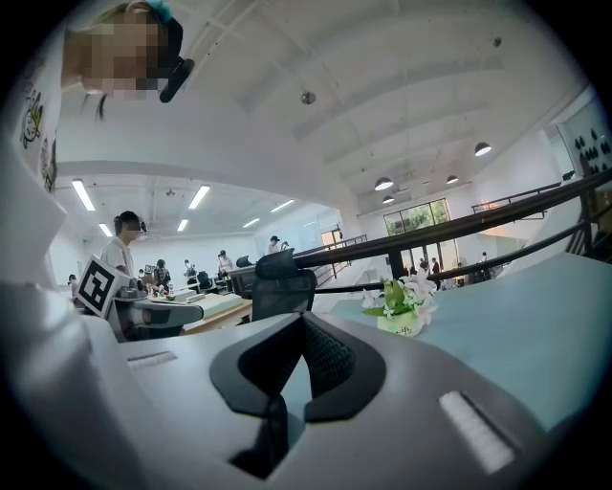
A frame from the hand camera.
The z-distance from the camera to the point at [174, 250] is 13 feet.
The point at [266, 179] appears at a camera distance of 7 feet.
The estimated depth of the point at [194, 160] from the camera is 4 feet.
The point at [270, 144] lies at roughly 8 feet from the camera.
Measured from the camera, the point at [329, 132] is 9 feet away.
